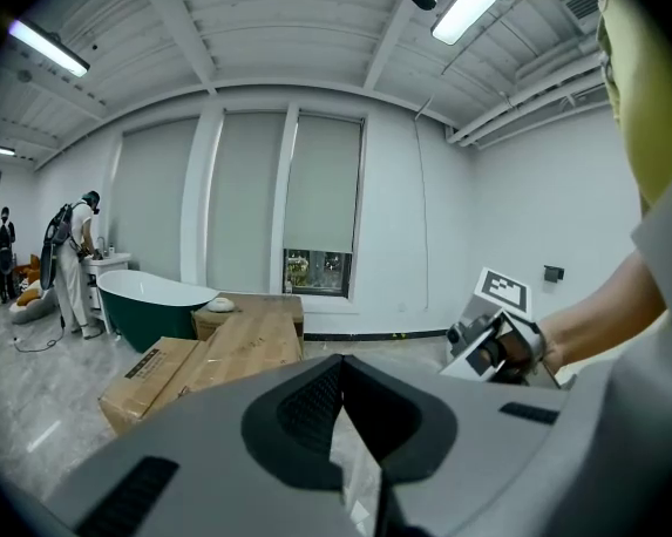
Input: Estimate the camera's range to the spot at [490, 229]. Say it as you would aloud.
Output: six feet
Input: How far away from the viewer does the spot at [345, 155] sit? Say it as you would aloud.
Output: six feet
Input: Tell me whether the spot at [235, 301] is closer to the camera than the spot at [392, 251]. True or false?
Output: true
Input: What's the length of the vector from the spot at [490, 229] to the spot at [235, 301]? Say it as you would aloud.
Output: nine feet
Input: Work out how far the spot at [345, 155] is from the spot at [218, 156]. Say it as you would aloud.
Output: five feet
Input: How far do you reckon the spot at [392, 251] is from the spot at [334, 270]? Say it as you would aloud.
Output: two feet
